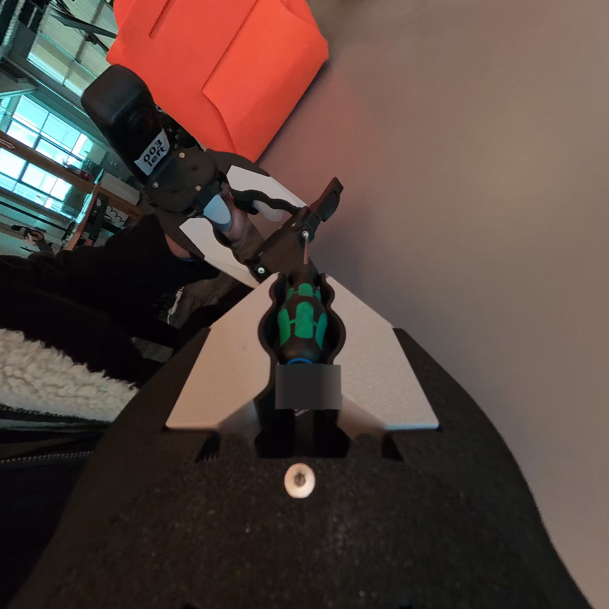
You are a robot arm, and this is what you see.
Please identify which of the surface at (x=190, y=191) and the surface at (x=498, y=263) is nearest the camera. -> The surface at (x=498, y=263).
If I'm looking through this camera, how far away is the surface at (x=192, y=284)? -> 2.186 m.
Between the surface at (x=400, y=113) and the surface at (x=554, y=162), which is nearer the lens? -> The surface at (x=554, y=162).
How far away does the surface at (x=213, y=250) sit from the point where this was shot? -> 0.239 m.
